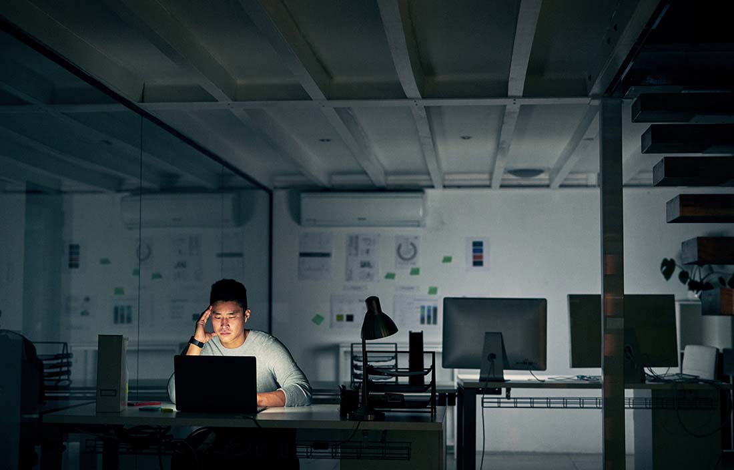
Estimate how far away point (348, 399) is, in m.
3.373
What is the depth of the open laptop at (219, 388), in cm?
332.2
